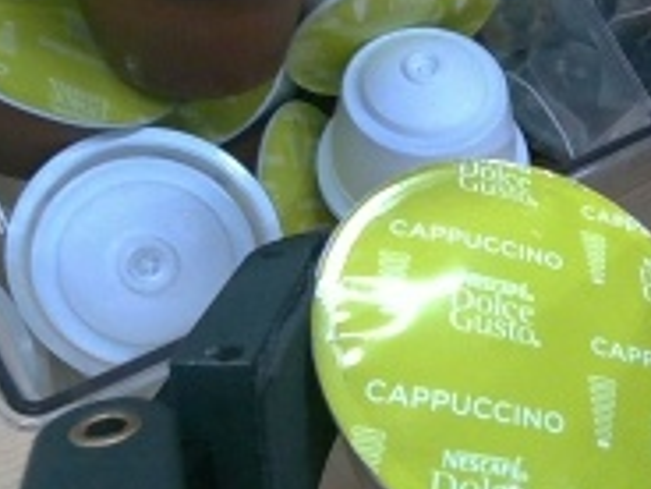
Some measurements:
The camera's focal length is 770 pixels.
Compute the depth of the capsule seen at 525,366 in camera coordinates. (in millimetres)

~78 millimetres

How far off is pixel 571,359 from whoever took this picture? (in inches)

~3.1 inches

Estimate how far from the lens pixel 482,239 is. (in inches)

~3.3 inches

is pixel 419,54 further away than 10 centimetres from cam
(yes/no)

yes

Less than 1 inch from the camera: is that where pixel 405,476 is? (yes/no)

no

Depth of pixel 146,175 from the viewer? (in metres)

~0.144 metres

